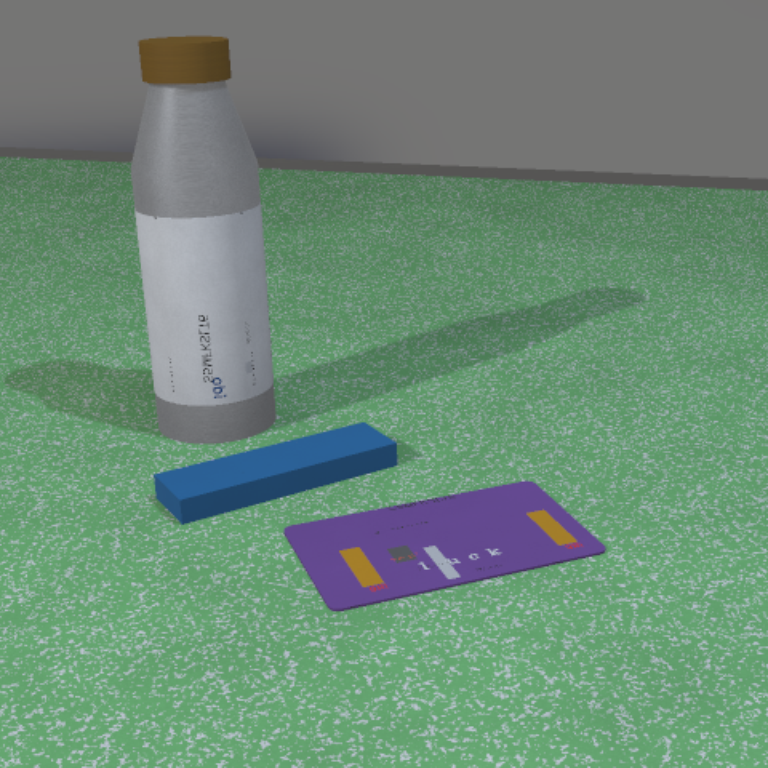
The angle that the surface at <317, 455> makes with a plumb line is 89 deg.
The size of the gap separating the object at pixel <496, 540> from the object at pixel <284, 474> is 2.1 cm.
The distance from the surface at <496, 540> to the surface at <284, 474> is 7.7 cm.
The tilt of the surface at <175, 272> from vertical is 0 deg.
